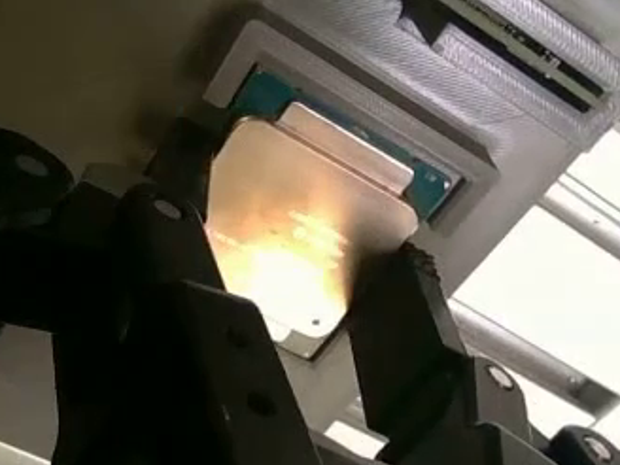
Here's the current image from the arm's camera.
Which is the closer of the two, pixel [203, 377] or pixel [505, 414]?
pixel [203, 377]
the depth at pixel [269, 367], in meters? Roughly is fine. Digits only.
0.09
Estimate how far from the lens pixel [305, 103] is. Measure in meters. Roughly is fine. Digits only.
0.14
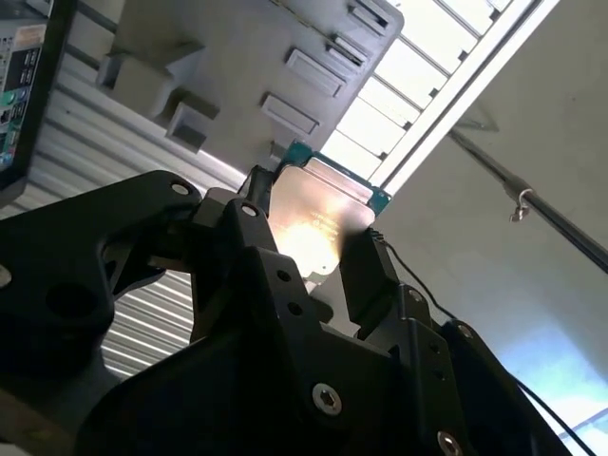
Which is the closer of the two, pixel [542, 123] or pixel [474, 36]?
pixel [474, 36]
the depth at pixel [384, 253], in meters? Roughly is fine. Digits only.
0.14
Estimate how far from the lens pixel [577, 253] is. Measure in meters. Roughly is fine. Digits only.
1.52
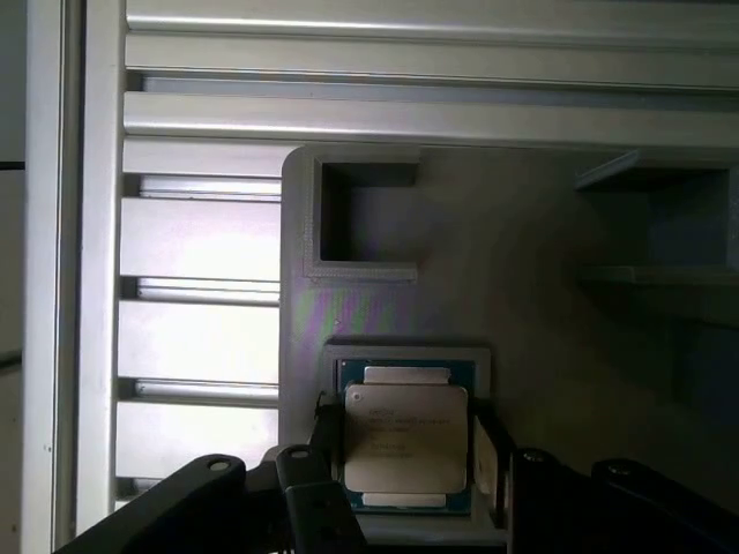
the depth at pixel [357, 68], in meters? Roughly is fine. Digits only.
0.17
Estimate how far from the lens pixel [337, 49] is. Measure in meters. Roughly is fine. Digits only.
0.17
